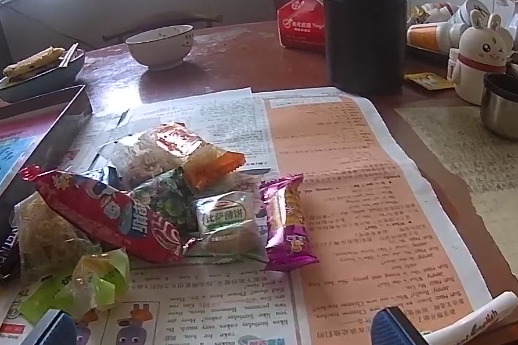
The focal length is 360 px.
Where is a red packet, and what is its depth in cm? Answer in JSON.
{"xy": [99, 209], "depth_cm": 19.7}
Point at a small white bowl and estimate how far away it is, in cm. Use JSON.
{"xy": [164, 47], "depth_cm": 50.7}
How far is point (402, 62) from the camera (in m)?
0.36
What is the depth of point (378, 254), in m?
0.20
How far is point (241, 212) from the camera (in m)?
0.21
